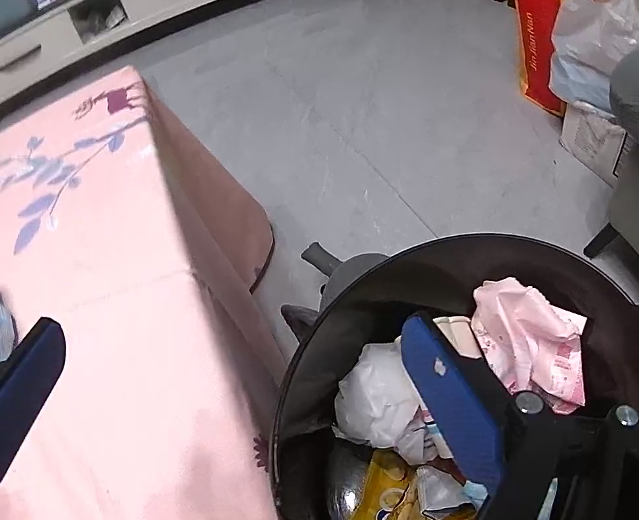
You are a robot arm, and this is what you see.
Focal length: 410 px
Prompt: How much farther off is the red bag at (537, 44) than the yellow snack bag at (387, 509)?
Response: 0.557 m

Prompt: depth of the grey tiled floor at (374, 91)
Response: 1.060 m

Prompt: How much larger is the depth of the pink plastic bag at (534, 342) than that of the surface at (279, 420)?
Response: 0.052 m

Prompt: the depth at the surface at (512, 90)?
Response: 0.990 m

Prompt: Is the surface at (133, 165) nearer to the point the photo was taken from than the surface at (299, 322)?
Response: Yes

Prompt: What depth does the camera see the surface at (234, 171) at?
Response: 0.933 m

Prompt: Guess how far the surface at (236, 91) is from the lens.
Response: 1.161 m

